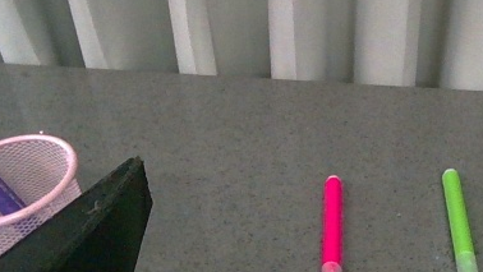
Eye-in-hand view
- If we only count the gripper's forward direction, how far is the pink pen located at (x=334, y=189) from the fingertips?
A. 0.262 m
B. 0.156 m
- A
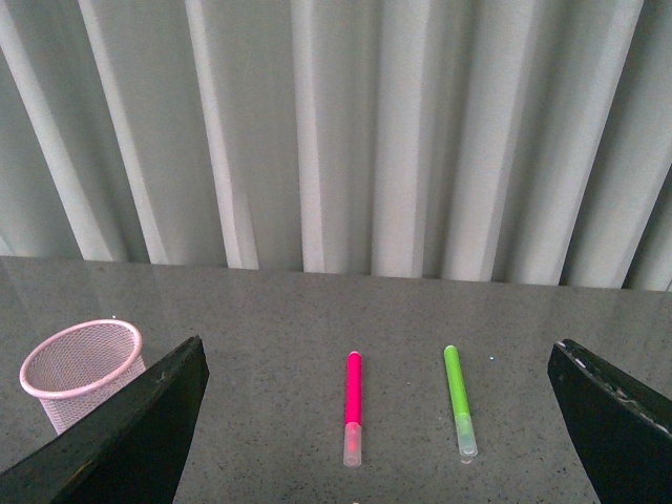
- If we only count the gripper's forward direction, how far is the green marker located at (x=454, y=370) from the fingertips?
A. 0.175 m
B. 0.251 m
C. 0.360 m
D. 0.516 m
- B
